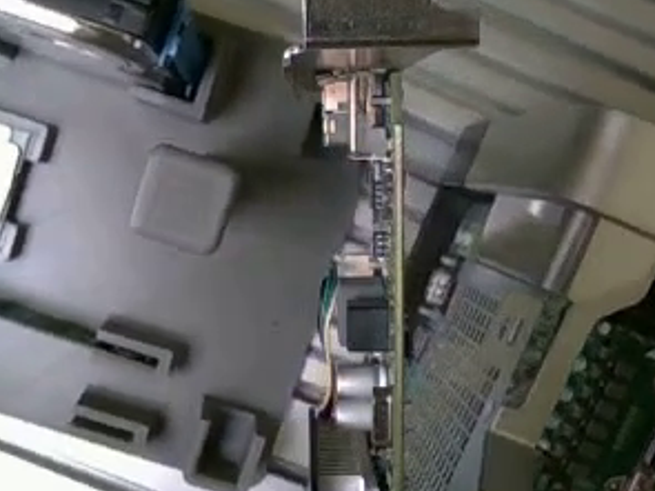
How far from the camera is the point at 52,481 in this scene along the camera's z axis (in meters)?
0.417

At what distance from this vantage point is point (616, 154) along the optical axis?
253 millimetres

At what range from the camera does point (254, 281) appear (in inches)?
16.23

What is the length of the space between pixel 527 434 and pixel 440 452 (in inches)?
1.70

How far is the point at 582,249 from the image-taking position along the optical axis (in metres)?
0.258

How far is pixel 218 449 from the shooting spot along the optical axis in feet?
1.314

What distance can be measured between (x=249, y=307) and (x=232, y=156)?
0.071m

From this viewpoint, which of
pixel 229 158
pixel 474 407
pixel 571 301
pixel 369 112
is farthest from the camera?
pixel 229 158

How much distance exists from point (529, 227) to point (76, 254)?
8.42 inches

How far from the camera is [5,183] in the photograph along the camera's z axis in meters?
0.385

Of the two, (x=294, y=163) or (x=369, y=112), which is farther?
(x=294, y=163)

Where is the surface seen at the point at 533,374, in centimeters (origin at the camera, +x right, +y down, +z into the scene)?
(6.3, 4.0, 27.2)

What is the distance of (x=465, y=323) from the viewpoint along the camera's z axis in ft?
1.112

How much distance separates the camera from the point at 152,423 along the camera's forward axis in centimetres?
39.9

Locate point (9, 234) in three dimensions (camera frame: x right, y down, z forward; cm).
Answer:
(-14.4, -0.5, 39.0)

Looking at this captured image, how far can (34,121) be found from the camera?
1.284 ft

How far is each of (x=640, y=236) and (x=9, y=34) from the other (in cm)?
27.1

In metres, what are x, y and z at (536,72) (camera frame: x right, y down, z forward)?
(0.099, -0.082, 0.421)

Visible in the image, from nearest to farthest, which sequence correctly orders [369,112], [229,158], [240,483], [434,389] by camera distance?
1. [369,112]
2. [434,389]
3. [240,483]
4. [229,158]

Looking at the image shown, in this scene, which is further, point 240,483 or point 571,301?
point 240,483

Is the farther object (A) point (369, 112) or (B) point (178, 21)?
(B) point (178, 21)

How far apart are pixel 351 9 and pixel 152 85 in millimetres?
245

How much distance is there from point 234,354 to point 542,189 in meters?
0.194
